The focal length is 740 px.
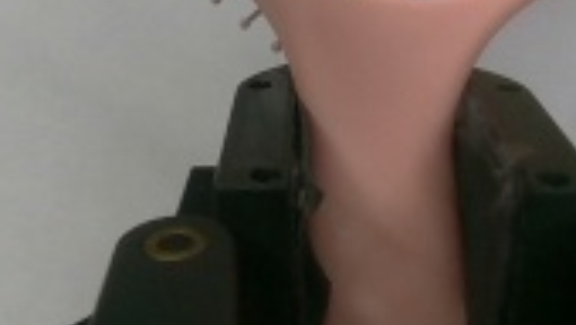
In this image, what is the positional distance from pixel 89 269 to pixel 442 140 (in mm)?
113

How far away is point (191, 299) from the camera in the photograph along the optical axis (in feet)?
0.21

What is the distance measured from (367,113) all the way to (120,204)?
112 millimetres

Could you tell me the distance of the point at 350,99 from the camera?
0.272 ft

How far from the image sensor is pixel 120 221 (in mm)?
181

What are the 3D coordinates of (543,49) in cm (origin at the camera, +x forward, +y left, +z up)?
(20.4, -7.2, 3.2)

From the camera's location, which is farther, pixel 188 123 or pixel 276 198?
pixel 188 123

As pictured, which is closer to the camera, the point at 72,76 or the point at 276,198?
the point at 276,198

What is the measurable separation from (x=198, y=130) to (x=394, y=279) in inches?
4.47

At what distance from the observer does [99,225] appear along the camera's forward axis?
180 mm

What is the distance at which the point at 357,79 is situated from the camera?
8.3 centimetres

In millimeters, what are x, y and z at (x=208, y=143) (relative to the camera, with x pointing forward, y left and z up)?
(190, 20, 5)

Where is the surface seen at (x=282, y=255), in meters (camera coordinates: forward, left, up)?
(0.074, 0.000, -0.009)

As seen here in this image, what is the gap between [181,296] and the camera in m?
0.07

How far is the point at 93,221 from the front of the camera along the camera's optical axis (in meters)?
0.18

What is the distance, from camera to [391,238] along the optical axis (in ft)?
0.28

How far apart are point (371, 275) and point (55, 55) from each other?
5.57 inches

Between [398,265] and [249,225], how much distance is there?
21 mm

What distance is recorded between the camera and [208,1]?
0.684 feet
